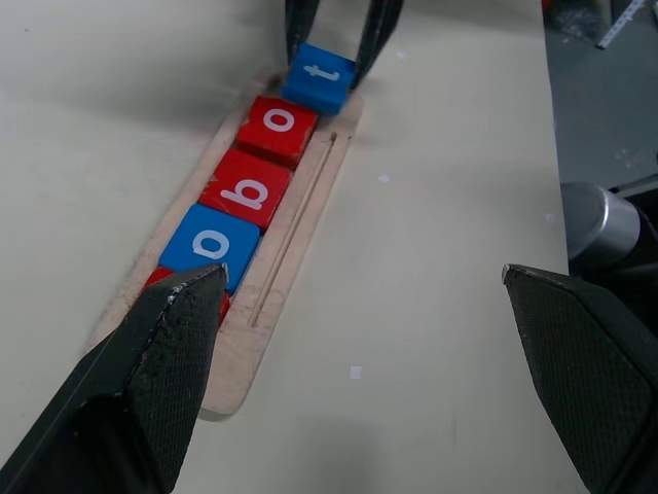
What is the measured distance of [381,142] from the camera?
21.0cm

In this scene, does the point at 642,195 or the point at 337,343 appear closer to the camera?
the point at 337,343

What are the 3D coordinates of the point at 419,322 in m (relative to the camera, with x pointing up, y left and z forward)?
(-0.031, -0.038, 0.170)

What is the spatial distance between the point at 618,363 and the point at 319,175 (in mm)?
151

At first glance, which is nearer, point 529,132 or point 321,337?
point 321,337

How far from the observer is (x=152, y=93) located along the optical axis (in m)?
0.203

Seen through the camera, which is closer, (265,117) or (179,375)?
(179,375)

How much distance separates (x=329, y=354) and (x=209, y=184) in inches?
3.47

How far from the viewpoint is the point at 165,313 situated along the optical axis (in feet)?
0.229

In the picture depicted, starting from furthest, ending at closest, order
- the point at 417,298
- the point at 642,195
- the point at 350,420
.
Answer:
the point at 642,195, the point at 417,298, the point at 350,420

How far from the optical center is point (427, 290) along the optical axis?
0.581ft

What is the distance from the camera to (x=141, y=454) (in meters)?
0.062

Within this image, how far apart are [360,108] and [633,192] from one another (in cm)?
32.1

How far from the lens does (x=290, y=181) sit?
18.9 cm

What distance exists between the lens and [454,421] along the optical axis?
154mm

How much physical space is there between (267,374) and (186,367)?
7.9 centimetres

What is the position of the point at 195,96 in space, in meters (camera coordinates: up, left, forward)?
(0.078, 0.068, 0.206)

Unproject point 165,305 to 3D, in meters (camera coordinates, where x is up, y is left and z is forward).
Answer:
(-0.010, 0.029, 0.071)

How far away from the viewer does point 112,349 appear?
0.209 ft

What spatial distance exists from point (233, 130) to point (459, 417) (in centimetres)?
16.2

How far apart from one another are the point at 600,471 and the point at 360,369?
0.098 m

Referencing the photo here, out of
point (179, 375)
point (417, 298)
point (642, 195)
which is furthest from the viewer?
point (642, 195)

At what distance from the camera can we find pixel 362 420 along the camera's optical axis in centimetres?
14.9
